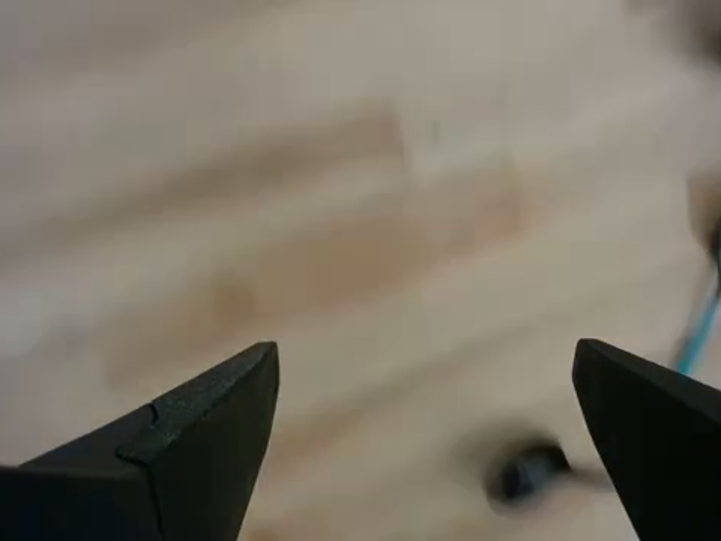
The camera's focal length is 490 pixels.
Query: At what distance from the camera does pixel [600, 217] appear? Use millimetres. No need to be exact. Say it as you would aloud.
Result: two hundred forty-six millimetres
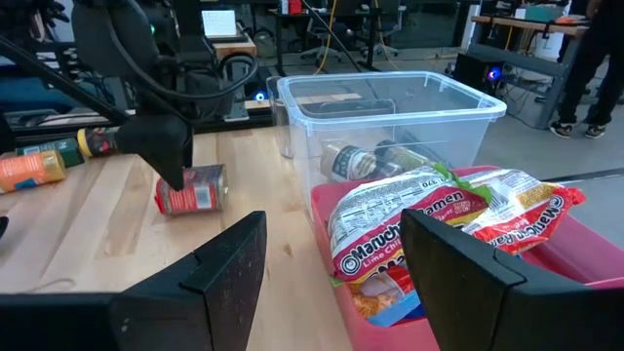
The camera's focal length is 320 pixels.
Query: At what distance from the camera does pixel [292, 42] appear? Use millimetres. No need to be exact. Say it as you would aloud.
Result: four thousand three hundred eighty-nine millimetres
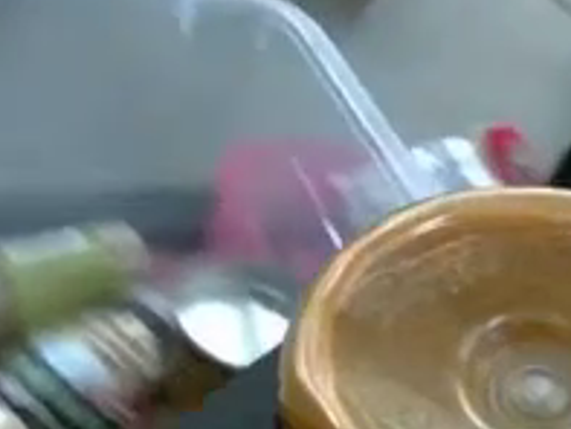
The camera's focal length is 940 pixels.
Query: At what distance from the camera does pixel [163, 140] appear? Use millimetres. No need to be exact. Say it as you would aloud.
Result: four hundred thirty-three millimetres
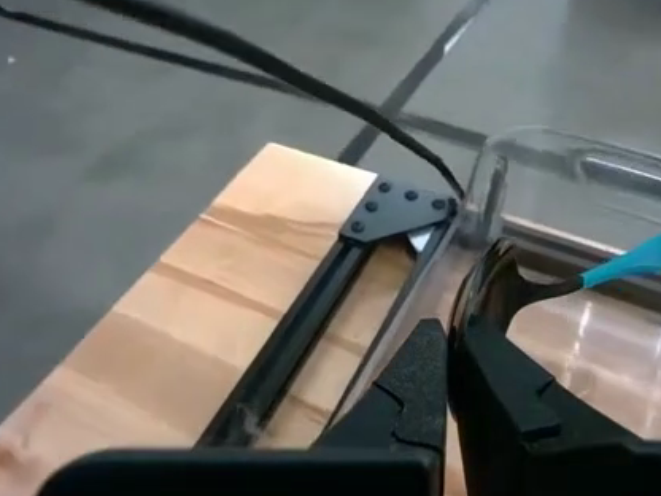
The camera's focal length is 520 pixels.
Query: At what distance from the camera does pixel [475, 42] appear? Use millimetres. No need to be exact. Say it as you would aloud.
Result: two thousand twenty-eight millimetres
